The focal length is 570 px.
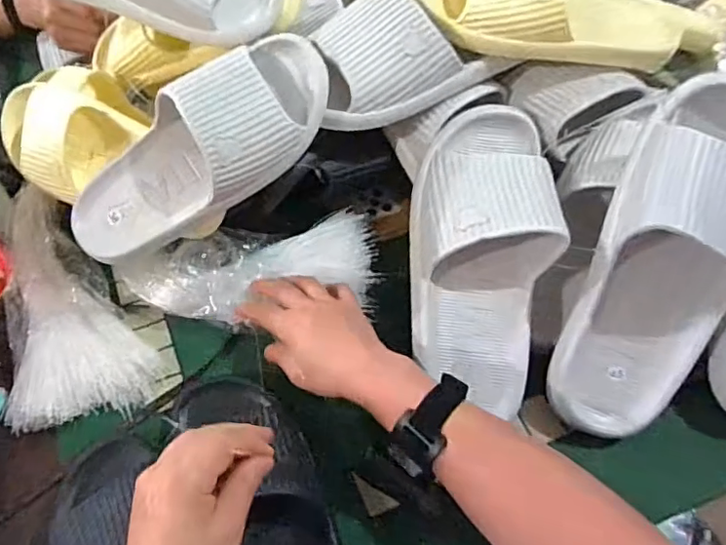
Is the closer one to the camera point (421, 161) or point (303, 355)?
point (303, 355)

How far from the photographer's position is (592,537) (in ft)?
1.166

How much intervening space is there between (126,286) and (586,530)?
442 millimetres

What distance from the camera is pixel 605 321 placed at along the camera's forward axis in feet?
1.628

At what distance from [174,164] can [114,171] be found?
2.24 inches

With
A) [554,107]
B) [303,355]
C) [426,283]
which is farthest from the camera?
[554,107]

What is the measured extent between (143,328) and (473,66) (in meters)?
0.399

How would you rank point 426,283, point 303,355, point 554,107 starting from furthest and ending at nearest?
1. point 554,107
2. point 426,283
3. point 303,355

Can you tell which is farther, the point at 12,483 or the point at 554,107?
the point at 554,107

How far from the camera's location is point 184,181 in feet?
1.603

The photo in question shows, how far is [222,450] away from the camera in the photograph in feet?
1.078

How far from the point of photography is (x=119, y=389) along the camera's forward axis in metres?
0.494

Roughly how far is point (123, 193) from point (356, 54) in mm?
241

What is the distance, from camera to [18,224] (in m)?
0.553

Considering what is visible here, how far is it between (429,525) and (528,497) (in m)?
0.107

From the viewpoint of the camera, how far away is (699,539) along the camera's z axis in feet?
1.559

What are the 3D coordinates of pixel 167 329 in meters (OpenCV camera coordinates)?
(-0.196, 0.056, 0.543)

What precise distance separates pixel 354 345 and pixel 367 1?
0.309 metres

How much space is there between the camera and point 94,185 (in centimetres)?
48.7

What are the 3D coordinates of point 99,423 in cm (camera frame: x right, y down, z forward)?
(-23.6, 13.4, 47.9)

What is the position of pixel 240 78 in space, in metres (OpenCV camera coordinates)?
(-0.104, -0.160, 0.463)

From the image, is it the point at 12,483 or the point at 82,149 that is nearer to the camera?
the point at 12,483

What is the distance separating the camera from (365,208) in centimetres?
63.2
